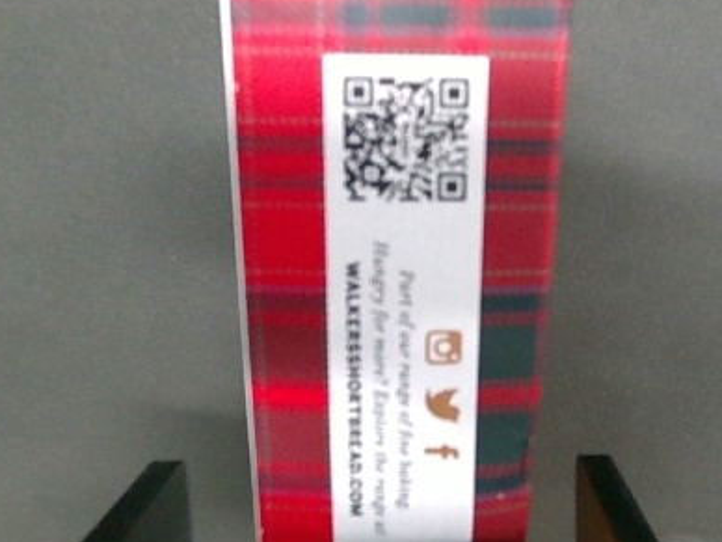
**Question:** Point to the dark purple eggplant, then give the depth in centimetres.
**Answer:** can't see any dark purple eggplant

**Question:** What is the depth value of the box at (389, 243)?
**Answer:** 10 centimetres

